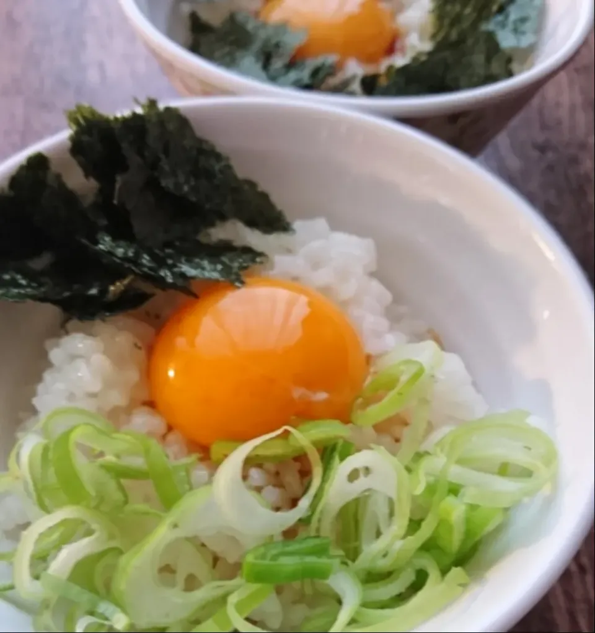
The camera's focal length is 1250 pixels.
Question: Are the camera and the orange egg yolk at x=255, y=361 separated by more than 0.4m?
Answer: no

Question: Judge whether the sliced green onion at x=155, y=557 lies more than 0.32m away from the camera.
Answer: no

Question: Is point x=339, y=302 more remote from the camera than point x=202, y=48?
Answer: no

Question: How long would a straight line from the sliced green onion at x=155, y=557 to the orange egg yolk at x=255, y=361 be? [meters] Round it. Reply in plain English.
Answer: Approximately 0.04m.

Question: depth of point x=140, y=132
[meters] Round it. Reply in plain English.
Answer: The camera is 0.24m from point x=140, y=132.

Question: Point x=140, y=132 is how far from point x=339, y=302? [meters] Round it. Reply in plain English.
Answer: I'd say 0.05m.

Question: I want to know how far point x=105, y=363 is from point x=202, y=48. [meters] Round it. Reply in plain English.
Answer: It's about 0.11m.

